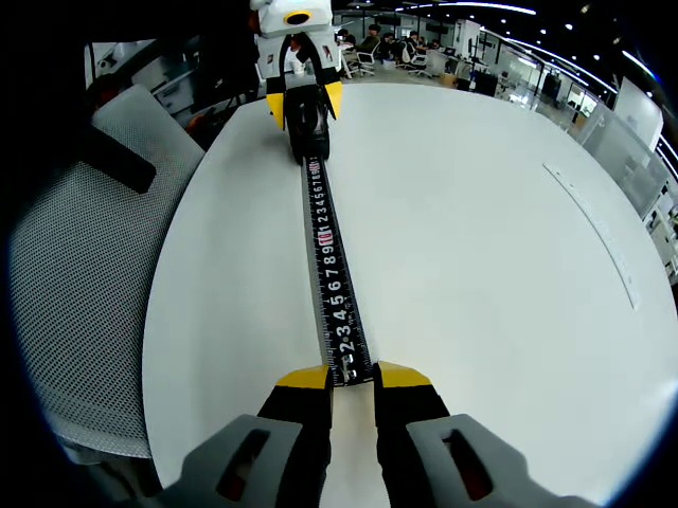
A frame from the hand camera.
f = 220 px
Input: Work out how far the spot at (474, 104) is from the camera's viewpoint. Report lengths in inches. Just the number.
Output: 16.7
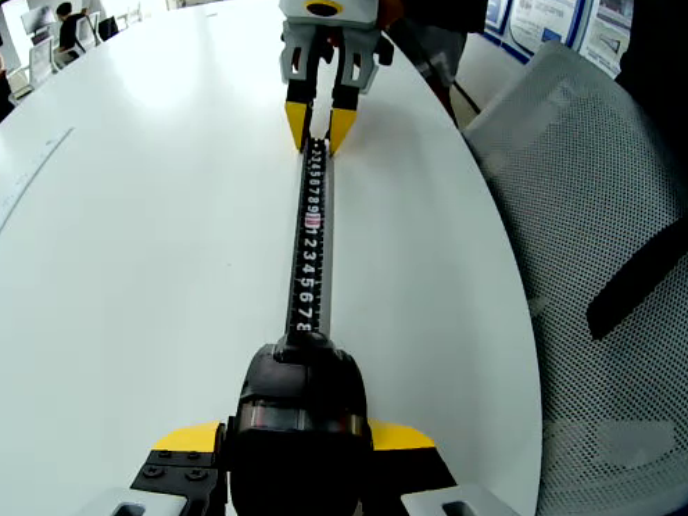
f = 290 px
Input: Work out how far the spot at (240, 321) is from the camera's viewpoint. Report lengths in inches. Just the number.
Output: 6.9
